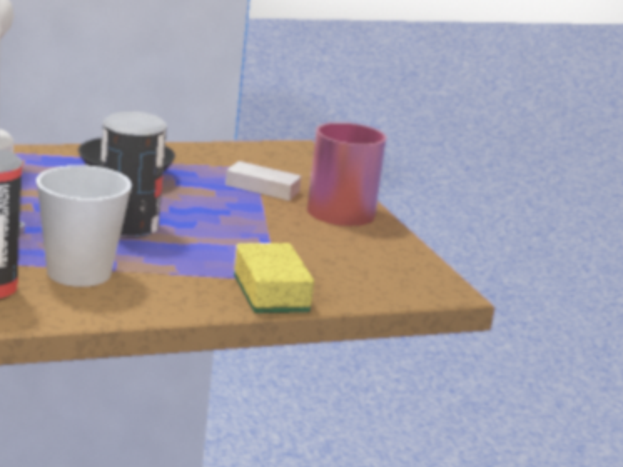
Looking through the camera, the sponge at (273, 279) is about 3.9 ft away.
Of the surface at (301, 179) and the surface at (86, 170), the one nearer the lens is the surface at (86, 170).
The distance between the lens and the surface at (523, 416) is 9.5 ft.
Measured from the camera, the surface at (283, 190) is 4.8 ft away.
